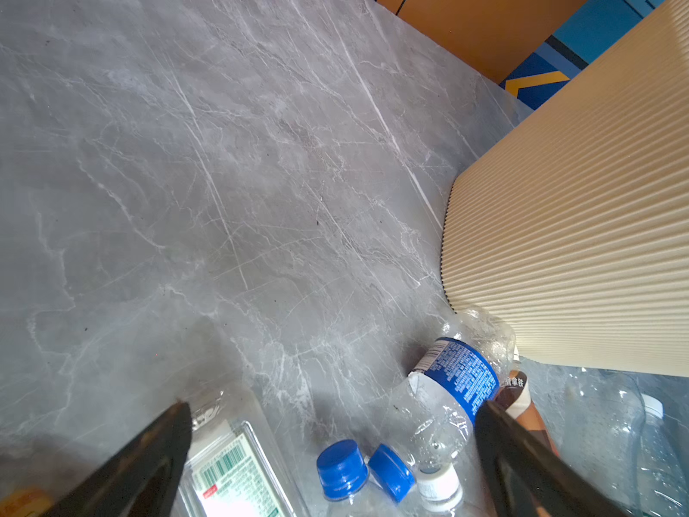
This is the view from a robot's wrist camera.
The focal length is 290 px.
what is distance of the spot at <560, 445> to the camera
12.7 inches.
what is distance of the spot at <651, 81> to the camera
6.9 inches.
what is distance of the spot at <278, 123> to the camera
11.0 inches.
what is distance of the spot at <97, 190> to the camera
7.9 inches.
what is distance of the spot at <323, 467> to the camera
7.5 inches.
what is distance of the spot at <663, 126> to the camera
6.4 inches.
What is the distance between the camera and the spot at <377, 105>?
13.6 inches.
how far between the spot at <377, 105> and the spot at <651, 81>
9.2 inches.
